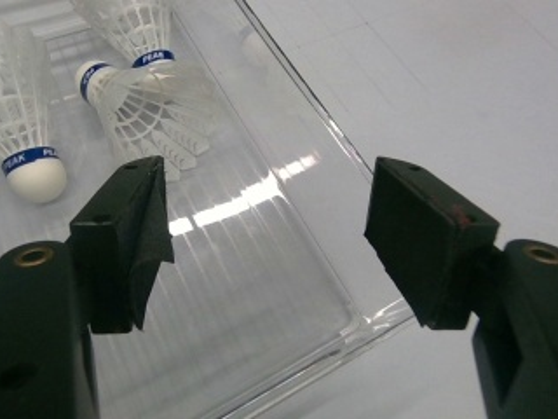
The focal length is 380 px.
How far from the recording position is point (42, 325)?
0.183 feet

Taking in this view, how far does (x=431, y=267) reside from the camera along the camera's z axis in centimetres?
9.0

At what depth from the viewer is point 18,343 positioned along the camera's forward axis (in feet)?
0.172

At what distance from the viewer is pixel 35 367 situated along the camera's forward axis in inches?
1.95
